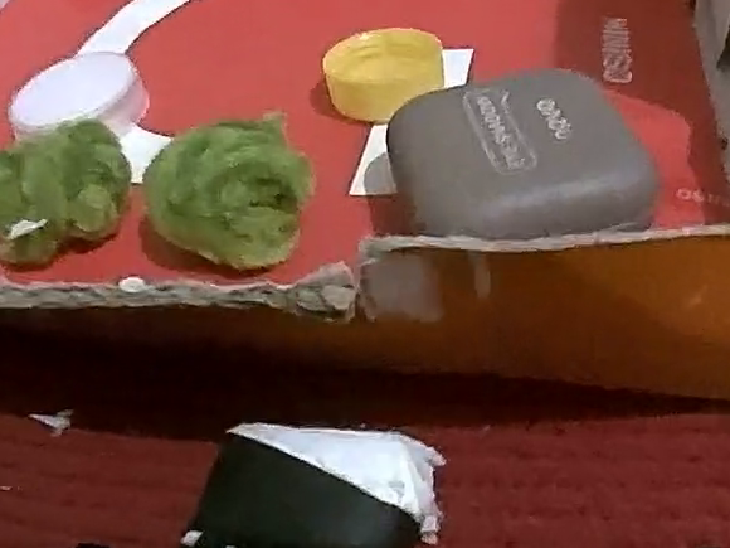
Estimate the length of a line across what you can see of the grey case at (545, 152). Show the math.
Actual span ≈ 4.9 cm
Edge pixels: (392, 169), (641, 143)
Apparent span = √((641 - 392)² + (169 - 143)²) = 250 px
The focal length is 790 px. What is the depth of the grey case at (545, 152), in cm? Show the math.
Depth = focal length · actual span / apparent span = 790 · 4.9 / 250 = 15.5 cm
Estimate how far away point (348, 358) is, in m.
0.144
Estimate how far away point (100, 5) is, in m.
0.258
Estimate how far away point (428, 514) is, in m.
0.118
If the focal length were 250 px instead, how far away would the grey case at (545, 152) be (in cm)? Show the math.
Depth = focal length · actual span / apparent span = 250 · 4.9 / 250 = 4.9 cm
